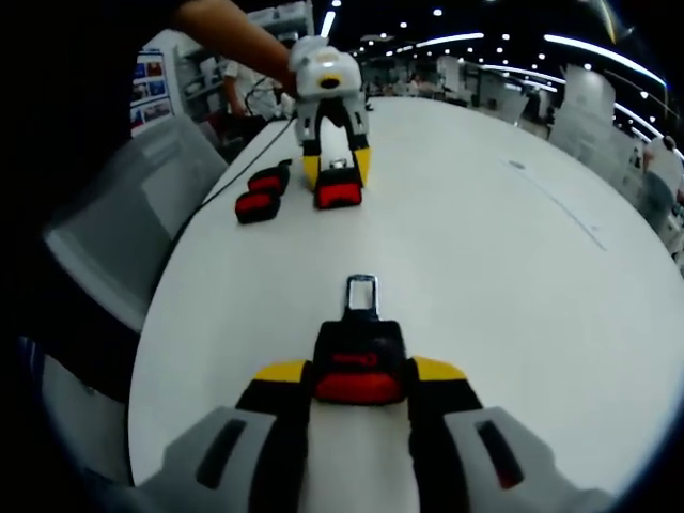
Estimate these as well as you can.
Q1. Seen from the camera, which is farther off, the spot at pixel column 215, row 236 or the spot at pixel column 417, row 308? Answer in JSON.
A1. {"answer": "spot at pixel column 215, row 236"}

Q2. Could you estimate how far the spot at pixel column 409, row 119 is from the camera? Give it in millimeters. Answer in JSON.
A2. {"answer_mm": 644}

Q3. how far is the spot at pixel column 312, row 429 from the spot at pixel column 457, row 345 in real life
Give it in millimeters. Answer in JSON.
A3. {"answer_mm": 103}

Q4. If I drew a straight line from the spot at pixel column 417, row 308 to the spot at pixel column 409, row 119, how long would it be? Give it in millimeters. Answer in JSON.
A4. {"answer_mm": 734}

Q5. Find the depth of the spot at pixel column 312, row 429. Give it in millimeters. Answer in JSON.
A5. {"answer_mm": 100}

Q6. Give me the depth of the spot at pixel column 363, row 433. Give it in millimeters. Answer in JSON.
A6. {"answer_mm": 97}

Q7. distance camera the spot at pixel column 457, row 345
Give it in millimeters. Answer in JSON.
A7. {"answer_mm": 127}

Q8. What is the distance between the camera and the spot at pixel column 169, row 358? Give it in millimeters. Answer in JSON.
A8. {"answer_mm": 129}

